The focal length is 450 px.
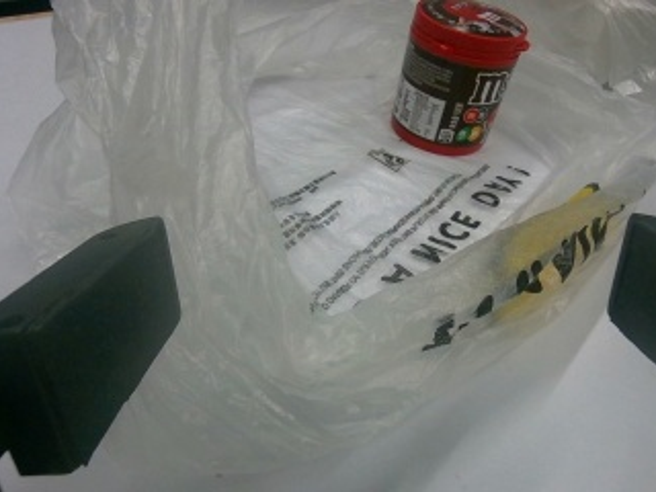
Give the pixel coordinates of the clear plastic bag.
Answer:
(238,339)

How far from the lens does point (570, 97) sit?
10.96 inches

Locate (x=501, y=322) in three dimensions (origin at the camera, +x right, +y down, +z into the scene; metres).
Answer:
(0.062, 0.027, 0.153)

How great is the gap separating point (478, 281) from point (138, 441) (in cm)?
11.7

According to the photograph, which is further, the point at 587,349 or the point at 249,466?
the point at 587,349

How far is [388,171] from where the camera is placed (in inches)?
10.05

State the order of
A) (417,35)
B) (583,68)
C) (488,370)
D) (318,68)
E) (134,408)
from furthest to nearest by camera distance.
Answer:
1. (318,68)
2. (583,68)
3. (417,35)
4. (488,370)
5. (134,408)

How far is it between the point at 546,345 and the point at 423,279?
0.242ft

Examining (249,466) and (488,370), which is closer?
(249,466)

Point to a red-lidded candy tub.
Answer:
[458,78]

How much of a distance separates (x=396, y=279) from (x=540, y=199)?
10.0 cm

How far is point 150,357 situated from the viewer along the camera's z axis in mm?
83

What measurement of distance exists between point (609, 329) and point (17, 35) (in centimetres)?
41.9

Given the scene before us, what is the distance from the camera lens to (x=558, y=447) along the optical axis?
0.492 ft

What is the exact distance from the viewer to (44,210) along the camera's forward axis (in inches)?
7.67

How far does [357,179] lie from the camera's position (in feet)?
0.810

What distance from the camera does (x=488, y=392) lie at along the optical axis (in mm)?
164

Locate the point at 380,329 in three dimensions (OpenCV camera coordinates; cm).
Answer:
(1.7, 2.6, 13.8)

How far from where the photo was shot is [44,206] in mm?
195
